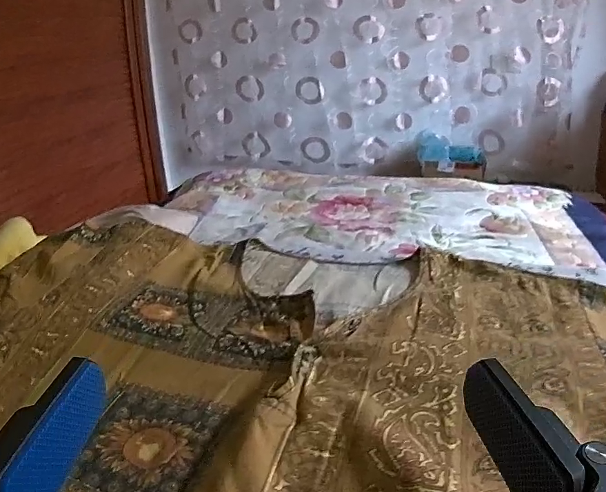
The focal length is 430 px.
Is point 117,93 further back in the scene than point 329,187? No
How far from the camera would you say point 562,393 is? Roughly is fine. Its depth is about 0.2 m.
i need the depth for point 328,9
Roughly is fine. The depth is 1.8 m.
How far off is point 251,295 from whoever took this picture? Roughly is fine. Roughly 0.4 m from the viewpoint.
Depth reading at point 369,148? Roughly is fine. Roughly 2.1 m from the viewpoint.
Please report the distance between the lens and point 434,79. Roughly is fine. About 1.8 m from the camera.
